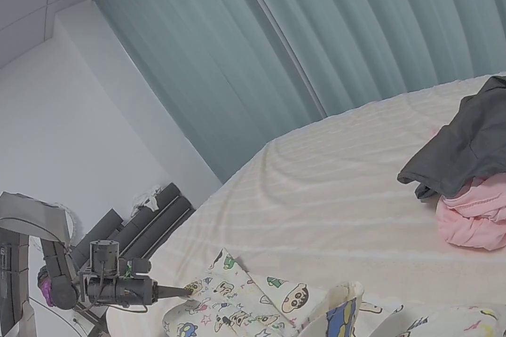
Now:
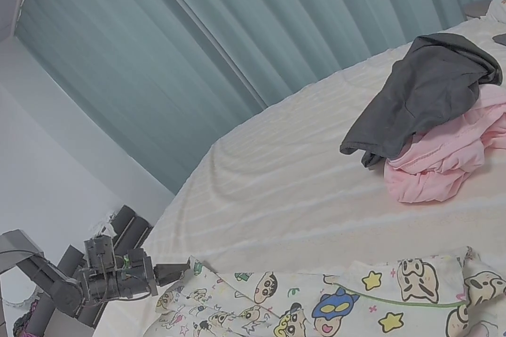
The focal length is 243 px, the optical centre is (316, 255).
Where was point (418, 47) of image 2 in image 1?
[491, 87]
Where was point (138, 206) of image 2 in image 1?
[184, 186]
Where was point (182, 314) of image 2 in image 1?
[207, 304]
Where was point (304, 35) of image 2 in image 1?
[375, 52]
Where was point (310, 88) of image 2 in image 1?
[373, 106]
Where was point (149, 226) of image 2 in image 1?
[191, 208]
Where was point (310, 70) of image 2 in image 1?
[374, 85]
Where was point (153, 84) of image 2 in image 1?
[220, 74]
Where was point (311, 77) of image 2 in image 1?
[374, 93]
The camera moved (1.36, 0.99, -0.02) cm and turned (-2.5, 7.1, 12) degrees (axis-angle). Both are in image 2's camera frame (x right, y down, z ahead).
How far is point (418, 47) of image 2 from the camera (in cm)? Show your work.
Match in image 1: (491, 87)
Lens distortion: too large to triangulate
Depth by eye: about 29.8 cm
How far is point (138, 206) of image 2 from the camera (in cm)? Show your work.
Match in image 1: (184, 186)
Lens distortion: too large to triangulate
Depth by eye: about 217.9 cm
